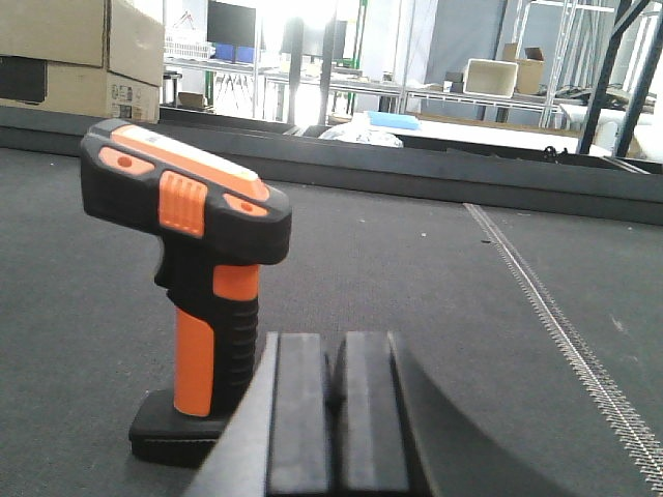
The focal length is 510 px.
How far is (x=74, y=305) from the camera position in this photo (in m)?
0.452

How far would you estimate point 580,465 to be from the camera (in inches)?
13.05

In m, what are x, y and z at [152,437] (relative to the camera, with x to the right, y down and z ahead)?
(-0.099, 0.115, 0.290)

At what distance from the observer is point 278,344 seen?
0.357 ft

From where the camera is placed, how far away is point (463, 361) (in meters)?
0.433

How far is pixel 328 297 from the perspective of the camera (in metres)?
0.518

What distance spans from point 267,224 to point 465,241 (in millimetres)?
528

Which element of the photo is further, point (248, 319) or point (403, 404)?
point (248, 319)

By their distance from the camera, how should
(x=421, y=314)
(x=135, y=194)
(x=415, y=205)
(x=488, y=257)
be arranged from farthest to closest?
(x=415, y=205) → (x=488, y=257) → (x=421, y=314) → (x=135, y=194)

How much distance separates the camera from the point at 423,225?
0.775m

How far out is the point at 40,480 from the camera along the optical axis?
10.91 inches

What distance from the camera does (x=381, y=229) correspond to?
0.740 m

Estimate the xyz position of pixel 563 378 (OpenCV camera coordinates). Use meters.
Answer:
(0.191, 0.120, 0.425)

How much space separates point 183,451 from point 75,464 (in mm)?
60

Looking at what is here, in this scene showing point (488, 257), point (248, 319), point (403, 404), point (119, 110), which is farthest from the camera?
point (119, 110)

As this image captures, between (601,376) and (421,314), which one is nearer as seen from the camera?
(601,376)

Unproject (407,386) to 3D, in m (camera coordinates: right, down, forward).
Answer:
(0.014, 0.028, 0.095)

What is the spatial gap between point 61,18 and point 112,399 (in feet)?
2.652

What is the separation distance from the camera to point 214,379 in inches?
11.38

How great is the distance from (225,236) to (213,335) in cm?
6.6

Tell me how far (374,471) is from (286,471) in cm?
1.3

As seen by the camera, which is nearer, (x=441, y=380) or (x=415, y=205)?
(x=441, y=380)

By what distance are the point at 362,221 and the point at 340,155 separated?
0.629 ft
